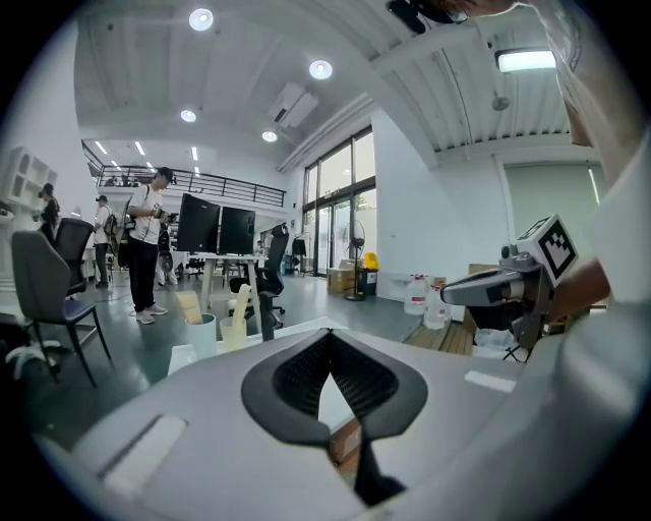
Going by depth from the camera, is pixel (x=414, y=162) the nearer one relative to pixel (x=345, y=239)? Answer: Yes
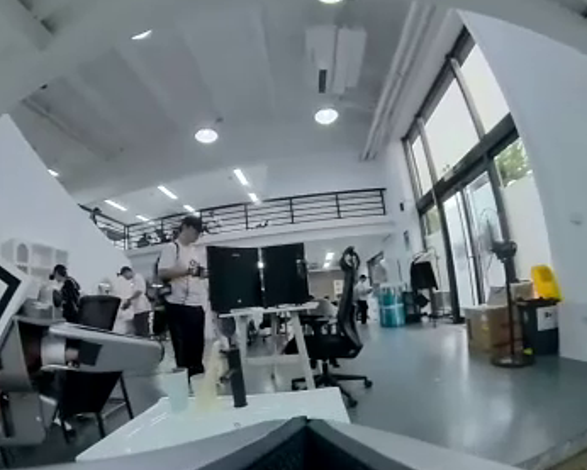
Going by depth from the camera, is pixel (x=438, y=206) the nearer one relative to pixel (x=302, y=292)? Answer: No
